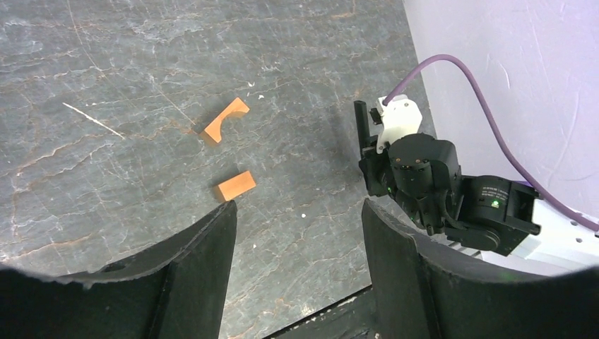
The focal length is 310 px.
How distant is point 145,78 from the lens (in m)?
0.392

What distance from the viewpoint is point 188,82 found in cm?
42.3

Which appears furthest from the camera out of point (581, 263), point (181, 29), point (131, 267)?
point (181, 29)

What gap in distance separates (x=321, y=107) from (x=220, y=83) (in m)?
0.193

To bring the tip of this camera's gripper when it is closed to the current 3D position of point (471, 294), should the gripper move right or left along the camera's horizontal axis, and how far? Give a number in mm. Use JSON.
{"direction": "right", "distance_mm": 33}

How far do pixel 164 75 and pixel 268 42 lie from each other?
0.631ft

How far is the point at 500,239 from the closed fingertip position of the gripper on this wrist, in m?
0.288

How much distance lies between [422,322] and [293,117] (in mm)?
466

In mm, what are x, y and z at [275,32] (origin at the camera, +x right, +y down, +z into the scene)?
(-51, -241, 534)

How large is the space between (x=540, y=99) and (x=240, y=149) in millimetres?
655

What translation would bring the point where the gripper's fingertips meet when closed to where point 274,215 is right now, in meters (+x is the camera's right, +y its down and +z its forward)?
(-0.043, 0.050, 0.313)

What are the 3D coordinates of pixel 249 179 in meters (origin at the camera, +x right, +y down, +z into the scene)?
(-0.076, 0.013, 0.424)

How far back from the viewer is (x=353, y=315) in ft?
1.677

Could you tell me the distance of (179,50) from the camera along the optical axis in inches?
16.74

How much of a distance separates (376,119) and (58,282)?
410 millimetres

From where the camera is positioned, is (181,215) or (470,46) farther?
(470,46)

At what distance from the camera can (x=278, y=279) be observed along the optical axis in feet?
1.464

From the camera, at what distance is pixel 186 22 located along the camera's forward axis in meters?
0.439

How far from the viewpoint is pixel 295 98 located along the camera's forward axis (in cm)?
53.2

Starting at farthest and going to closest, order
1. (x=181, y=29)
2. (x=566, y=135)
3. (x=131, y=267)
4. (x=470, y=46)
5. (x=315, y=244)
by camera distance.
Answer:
(x=470, y=46) → (x=566, y=135) → (x=315, y=244) → (x=181, y=29) → (x=131, y=267)

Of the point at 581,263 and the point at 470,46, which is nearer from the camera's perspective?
the point at 581,263

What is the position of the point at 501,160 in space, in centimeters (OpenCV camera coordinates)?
(47.6, -2.2, 72.9)

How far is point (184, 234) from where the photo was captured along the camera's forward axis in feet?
0.338

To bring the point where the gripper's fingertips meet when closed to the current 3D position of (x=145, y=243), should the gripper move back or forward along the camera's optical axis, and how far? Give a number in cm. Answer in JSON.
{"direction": "forward", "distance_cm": 20.7}

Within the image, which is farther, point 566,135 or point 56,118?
point 566,135

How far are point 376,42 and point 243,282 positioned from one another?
0.597m

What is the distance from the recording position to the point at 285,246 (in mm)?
464
